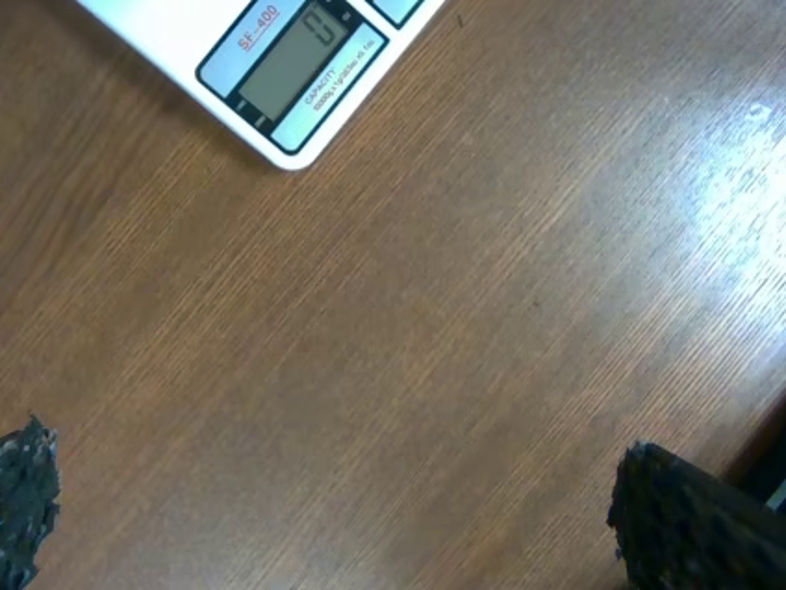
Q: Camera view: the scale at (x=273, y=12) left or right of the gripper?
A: left
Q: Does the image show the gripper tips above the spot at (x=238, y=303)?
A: no
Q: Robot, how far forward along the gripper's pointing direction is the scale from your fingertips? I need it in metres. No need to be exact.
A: 0.21
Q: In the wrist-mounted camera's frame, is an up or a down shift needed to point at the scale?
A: up
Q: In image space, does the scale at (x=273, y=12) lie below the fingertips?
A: no
